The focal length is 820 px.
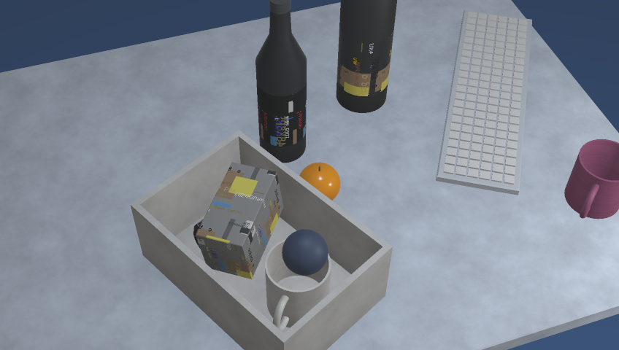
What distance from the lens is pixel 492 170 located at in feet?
4.298

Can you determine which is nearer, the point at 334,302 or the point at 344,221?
the point at 334,302

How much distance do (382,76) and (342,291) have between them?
0.456 metres

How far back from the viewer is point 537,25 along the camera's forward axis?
265.2 cm

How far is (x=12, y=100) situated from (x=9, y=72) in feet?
0.249

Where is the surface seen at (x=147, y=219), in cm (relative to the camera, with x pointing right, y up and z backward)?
(-21.9, -6.0, -110.5)

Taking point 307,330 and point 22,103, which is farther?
point 22,103

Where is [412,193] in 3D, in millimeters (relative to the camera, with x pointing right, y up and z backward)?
(163, -29, -1295)

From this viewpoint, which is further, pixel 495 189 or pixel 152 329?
pixel 495 189

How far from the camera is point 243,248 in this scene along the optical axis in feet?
3.448

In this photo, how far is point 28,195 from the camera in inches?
50.55

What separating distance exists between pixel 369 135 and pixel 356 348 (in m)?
0.400

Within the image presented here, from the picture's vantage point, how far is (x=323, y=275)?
1.148 meters

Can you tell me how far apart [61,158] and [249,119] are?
31.4 centimetres

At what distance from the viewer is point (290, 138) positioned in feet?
4.244

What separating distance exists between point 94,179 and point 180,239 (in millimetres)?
191

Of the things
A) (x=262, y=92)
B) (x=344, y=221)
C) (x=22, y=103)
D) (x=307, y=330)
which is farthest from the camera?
(x=22, y=103)

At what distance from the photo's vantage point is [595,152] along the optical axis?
4.176 ft

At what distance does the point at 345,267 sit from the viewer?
1191 mm

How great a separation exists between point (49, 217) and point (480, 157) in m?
0.684

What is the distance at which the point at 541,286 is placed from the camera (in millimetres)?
1184

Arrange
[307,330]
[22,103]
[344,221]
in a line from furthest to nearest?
[22,103] → [344,221] → [307,330]

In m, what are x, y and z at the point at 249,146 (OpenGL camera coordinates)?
(-0.088, 0.041, -1.201)
